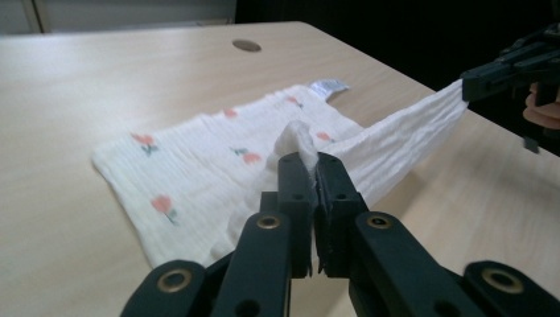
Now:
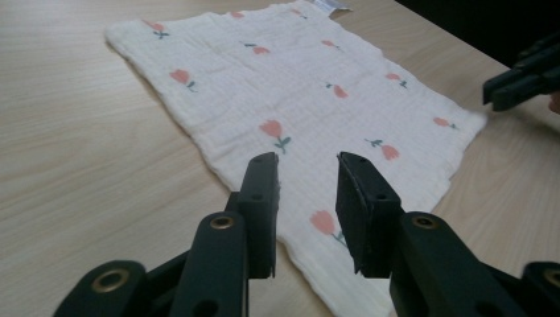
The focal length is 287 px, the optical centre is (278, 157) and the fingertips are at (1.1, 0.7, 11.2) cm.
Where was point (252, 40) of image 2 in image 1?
[244, 143]
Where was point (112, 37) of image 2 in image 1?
[98, 160]
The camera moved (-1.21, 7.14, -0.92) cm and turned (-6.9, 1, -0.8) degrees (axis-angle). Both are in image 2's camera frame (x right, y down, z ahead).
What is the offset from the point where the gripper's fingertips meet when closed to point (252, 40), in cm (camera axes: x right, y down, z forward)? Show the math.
Match in image 1: (244, 143)
Lens distortion: small
Corrected for the turn = (244, 143) rotated by (6.9, -1, 0.8) degrees = (239, 107)
Disparity in y = 107 - 40 = 67 px
Pixels from centre = 107 - 157 = -50 px
Depth = (focal length * move down - pixels from centre * move ahead) / disparity = (287 * 7.14 - (-50) * (-0.92)) / 67 = (2049.18 - 46) / 67 = 2003.18 / 67 = 29.9 cm
Right of the camera = (x - centre x) * depth / focal length = (252 - 278) * 29.9 / 287 = -2.7 cm
Down from the camera = (y - centre y) * depth / focal length = (40 - 157) * 29.9 / 287 = -12.2 cm
Offset = (right, down, depth) - fingertips = (-2.7, -12.2, 29.9) - (1.1, 0.7, 11.2) = (-3.8, -12.9, 18.7) cm
If I closed now, would that point be between the fingertips? no
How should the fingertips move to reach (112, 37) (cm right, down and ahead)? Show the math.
Match in image 1: (98, 160)
Lens distortion: small
Corrected for the turn = (98, 160) rotated by (6.9, -1, 0.8) degrees = (90, 123)
Disparity in y = 123 - 37 = 86 px
Pixels from centre = 123 - 157 = -34 px
Depth = (focal length * move down - pixels from centre * move ahead) / disparity = (287 * 7.14 - (-34) * (-0.92)) / 86 = (2049.18 - 31.28) / 86 = 2017.9 / 86 = 23.5 cm
Right of the camera ≈ -13.7 cm
Down from the camera ≈ -10.0 cm
Offset = (right, down, depth) - fingertips = (-13.7, -10.0, 23.5) - (1.1, 0.7, 11.2) = (-14.8, -10.7, 12.3) cm
If I closed now, would that point be between the fingertips? no
